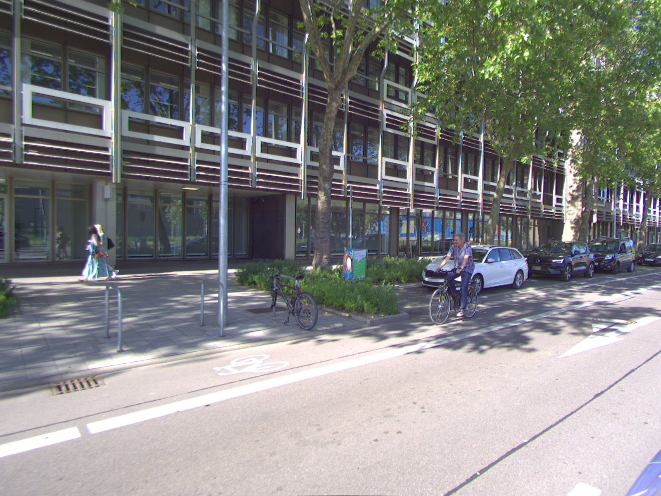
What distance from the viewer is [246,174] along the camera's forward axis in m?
17.8

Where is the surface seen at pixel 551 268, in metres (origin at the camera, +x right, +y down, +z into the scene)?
(9.05, 0.82, 16.40)

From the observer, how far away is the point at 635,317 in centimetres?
832

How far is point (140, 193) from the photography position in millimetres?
19398

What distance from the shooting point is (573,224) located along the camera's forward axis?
1444 inches

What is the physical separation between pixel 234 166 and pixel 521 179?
96.1 feet

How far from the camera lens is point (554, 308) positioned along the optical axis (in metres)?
9.48

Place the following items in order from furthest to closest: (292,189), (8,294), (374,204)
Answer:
(374,204), (292,189), (8,294)

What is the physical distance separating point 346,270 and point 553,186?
33.9 metres

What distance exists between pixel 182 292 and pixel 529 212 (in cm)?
2937

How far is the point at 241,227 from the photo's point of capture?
22727 mm

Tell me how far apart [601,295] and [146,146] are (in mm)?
15310

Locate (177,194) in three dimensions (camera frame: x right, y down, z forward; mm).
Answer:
(-7180, -2437, 19543)

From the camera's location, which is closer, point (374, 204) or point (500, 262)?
point (500, 262)

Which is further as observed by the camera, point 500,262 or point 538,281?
point 538,281

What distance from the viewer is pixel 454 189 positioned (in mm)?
25633

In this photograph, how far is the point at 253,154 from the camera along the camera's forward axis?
16832 millimetres

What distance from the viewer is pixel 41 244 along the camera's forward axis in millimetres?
20205

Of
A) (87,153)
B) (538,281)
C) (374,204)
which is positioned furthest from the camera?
(374,204)

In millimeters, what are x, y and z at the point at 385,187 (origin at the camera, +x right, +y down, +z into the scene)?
(2977, -3125, 21763)

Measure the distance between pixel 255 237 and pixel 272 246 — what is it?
5.42 feet

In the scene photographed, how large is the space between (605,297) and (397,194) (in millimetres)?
12456

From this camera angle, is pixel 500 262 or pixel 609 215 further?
pixel 609 215
